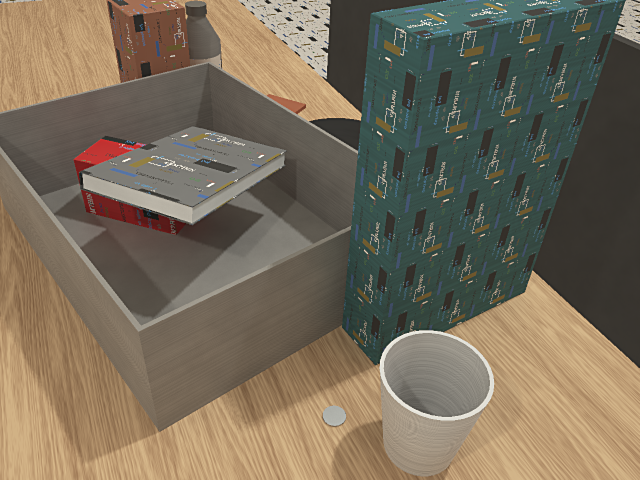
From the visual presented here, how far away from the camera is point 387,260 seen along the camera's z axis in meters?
0.48

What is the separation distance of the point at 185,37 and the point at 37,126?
0.22 metres

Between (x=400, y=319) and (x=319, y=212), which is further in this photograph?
(x=319, y=212)

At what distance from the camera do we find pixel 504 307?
62.5 cm

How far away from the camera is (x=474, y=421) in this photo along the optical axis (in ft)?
1.39

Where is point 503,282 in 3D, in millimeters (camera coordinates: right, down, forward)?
(187, 43, 604)

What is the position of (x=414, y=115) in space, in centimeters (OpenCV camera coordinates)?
(6.4, -8.4, 39.9)

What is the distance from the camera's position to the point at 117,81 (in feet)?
3.39

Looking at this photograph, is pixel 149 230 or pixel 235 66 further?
pixel 235 66

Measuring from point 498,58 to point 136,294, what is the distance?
0.41 m

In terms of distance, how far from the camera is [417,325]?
55.7 centimetres

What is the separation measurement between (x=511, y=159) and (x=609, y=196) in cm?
54.4

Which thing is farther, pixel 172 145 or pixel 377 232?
pixel 172 145

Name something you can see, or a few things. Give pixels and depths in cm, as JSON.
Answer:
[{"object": "coin", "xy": [334, 416], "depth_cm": 50.8}, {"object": "cup", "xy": [434, 389], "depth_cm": 49.3}]

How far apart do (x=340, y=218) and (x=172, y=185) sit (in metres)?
0.21

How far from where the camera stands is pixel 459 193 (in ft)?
1.56

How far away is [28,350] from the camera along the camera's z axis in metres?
0.55

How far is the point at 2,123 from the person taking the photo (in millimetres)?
672
